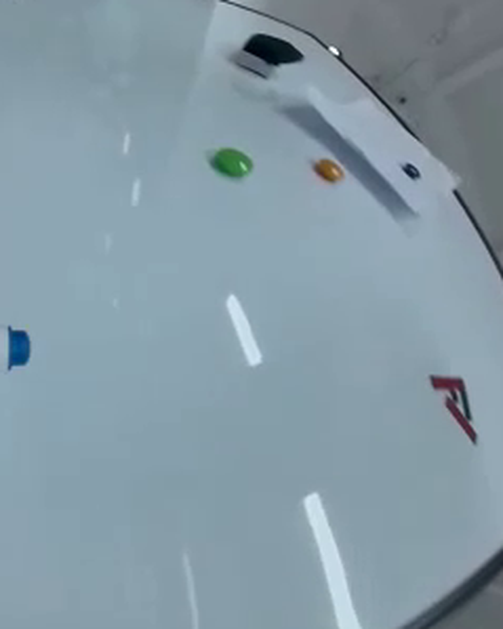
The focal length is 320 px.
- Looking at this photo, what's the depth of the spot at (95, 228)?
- ~16.2 centimeters.
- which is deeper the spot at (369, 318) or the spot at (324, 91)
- The spot at (324, 91).
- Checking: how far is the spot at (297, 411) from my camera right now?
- ~17.2 centimeters.
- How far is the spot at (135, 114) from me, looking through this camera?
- ~23.3 centimeters.
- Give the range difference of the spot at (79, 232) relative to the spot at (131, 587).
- ~6.1 centimeters.
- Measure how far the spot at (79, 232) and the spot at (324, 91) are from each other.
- ~52.2 centimeters.
